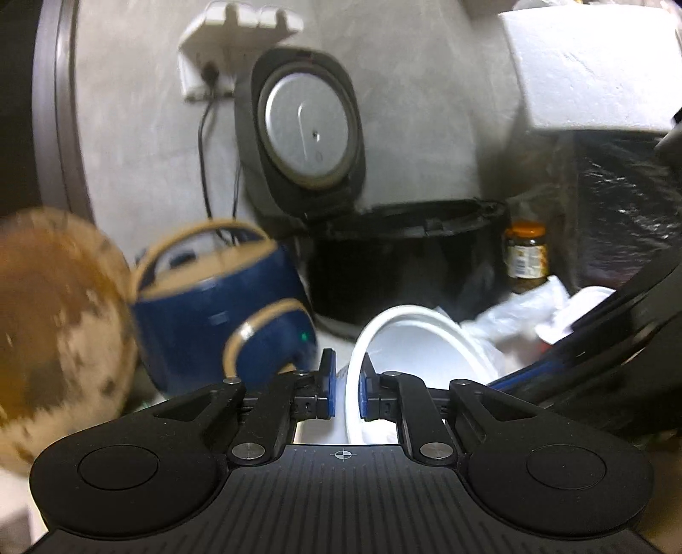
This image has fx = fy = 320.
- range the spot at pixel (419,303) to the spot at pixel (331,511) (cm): 34.0
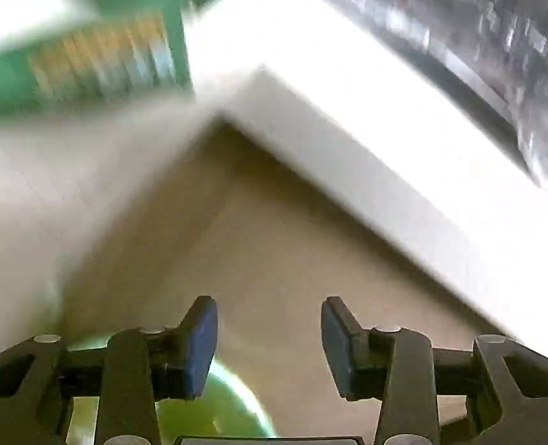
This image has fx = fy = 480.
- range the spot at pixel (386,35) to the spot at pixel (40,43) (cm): 32.5
